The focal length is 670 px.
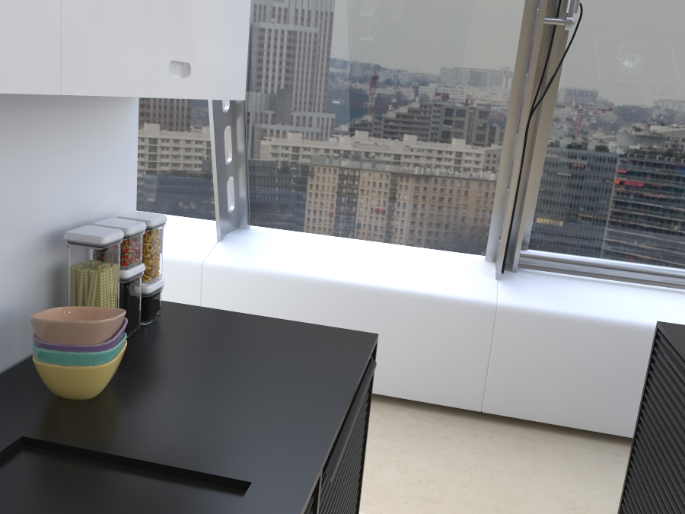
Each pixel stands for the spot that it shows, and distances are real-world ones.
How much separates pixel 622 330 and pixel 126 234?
2432 mm

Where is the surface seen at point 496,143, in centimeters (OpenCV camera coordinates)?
(79, -58, 348)

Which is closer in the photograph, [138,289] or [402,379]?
[138,289]

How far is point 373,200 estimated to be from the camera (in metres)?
3.78

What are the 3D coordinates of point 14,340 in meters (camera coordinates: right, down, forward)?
(-0.80, 0.20, 1.63)

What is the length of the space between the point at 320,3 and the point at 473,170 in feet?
3.80

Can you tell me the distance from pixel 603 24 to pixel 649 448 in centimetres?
188

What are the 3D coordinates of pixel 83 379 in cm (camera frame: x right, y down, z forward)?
(-56, 26, 144)

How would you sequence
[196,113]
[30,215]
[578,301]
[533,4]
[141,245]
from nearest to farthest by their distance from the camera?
[30,215] < [141,245] < [533,4] < [578,301] < [196,113]

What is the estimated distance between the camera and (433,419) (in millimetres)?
3451

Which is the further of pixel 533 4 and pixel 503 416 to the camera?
pixel 503 416

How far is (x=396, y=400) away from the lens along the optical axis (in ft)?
11.9

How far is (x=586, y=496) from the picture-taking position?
289cm

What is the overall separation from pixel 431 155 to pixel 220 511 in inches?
106

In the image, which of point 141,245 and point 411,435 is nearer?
point 141,245

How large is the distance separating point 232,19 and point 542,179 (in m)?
2.17

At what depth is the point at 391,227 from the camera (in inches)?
151

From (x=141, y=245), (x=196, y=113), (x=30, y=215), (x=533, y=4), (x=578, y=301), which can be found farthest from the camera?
(x=196, y=113)

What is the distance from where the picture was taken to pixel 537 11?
306cm

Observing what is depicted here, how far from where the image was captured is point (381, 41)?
335 centimetres

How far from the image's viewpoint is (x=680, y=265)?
358 centimetres

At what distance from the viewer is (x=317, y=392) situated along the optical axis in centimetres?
164

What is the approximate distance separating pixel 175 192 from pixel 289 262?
3.08ft
